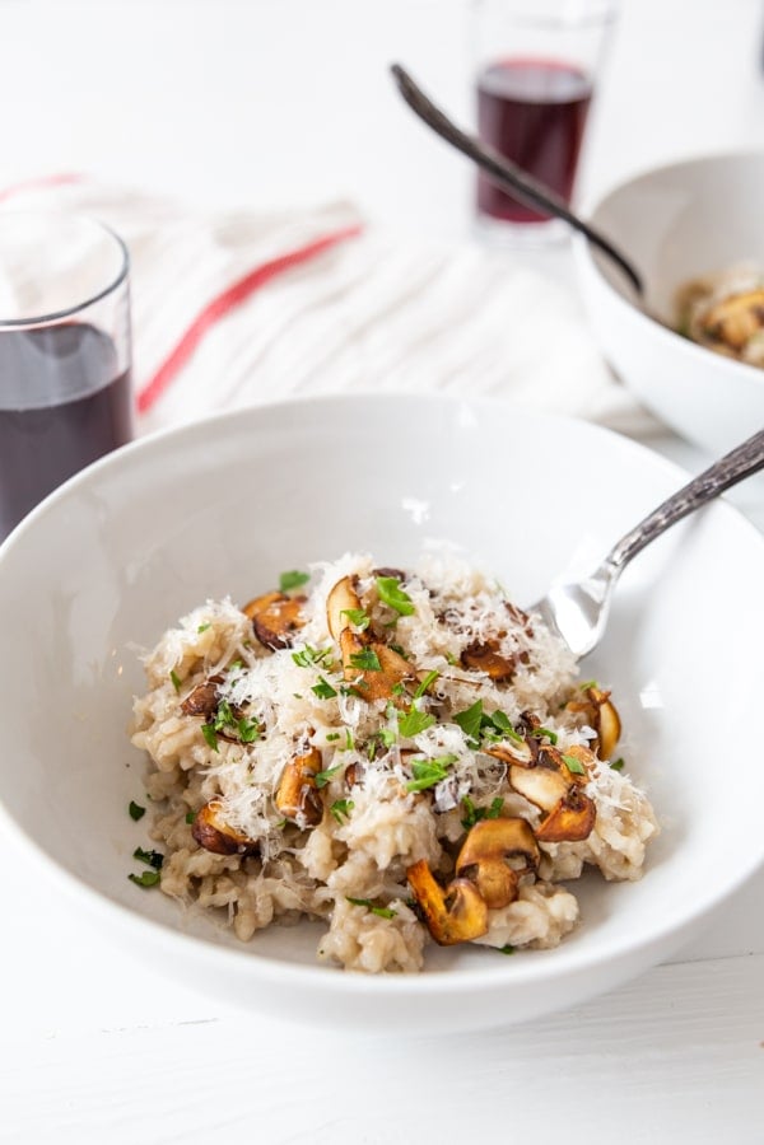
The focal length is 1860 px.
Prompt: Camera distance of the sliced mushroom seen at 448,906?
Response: Approx. 50.1 centimetres

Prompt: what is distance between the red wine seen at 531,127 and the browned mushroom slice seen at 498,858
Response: Approx. 48.0 centimetres

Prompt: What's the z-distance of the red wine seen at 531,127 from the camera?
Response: Approx. 88.9 centimetres

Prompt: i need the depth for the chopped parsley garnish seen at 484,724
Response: Approx. 54.3 centimetres

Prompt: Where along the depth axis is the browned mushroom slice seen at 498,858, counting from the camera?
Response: Approx. 50.9 centimetres

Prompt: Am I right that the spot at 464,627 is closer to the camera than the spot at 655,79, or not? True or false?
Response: True

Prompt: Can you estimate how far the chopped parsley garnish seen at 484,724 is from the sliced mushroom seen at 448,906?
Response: Approx. 6.3 centimetres

